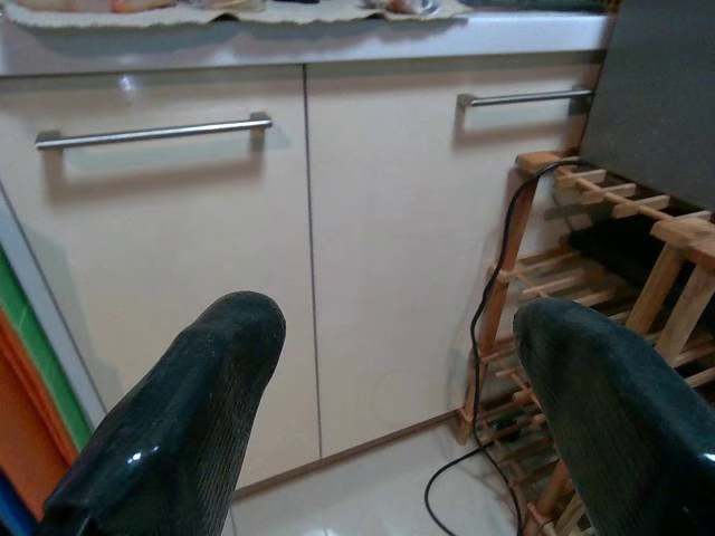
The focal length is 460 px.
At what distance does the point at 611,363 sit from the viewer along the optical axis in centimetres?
7.1

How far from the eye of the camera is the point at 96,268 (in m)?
0.48

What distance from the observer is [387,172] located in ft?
1.85

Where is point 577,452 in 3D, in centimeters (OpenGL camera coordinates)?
(3.9, -3.3, -8.1)

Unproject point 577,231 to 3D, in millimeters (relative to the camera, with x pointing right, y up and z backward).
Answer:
(371, 65, -772)

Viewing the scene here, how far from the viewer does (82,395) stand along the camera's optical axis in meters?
0.56

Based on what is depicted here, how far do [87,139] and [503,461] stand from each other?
0.83 meters

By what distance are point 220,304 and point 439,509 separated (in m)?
0.90

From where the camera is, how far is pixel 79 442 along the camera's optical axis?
22.45 inches

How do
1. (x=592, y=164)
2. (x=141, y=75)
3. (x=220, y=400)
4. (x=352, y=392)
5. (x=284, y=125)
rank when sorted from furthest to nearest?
(x=352, y=392)
(x=592, y=164)
(x=284, y=125)
(x=141, y=75)
(x=220, y=400)

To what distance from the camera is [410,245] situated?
25.38 inches

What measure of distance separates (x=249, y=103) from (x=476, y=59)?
0.27 m

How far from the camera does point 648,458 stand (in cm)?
6.1

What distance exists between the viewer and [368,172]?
0.55 metres

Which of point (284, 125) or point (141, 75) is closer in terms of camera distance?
point (141, 75)

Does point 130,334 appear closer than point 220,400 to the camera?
No

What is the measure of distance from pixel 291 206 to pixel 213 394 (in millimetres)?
480

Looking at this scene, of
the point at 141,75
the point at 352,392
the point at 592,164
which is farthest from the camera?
the point at 352,392

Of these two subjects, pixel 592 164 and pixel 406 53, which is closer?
pixel 406 53

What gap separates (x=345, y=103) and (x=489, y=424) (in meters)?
0.69

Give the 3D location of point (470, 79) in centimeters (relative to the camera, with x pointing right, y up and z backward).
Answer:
(13.3, 22.5, -53.7)

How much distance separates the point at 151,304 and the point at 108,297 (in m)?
0.04

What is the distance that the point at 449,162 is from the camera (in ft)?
1.95
